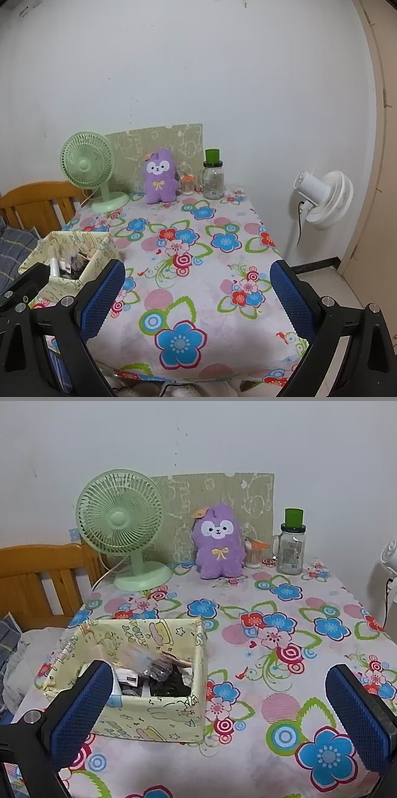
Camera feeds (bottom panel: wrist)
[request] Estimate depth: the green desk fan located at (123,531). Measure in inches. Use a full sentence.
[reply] Relative to the camera, the green desk fan located at (123,531) sits at a depth of 21.9 inches.
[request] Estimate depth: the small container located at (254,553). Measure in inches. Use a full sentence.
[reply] Relative to the camera, the small container located at (254,553) sits at a depth of 29.7 inches.
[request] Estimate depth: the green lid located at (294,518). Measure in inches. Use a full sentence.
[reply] Relative to the camera, the green lid located at (294,518) sits at a depth of 26.0 inches.
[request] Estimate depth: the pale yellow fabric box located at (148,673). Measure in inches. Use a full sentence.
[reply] Relative to the camera, the pale yellow fabric box located at (148,673) sits at a depth of 11.7 inches.
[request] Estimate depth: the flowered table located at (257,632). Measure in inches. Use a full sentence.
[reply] Relative to the camera, the flowered table located at (257,632) sits at a depth of 19.6 inches.
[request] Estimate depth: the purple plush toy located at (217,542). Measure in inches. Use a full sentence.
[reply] Relative to the camera, the purple plush toy located at (217,542) sits at a depth of 27.5 inches.
